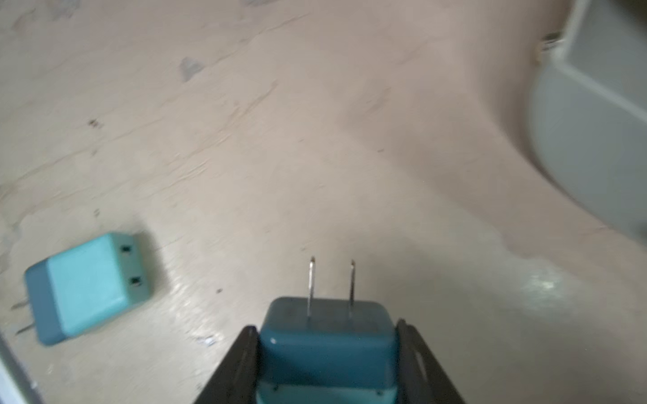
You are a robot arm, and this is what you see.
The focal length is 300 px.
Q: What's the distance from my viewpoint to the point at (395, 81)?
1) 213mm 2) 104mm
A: 1)
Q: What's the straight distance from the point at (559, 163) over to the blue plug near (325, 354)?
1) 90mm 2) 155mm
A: 2)
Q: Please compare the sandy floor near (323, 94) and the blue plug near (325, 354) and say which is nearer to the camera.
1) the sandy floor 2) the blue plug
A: 2)
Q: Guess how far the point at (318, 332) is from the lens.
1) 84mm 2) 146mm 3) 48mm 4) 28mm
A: 1)
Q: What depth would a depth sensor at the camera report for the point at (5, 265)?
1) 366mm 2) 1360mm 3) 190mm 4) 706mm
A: 3)
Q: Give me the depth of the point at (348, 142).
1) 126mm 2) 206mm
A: 2)
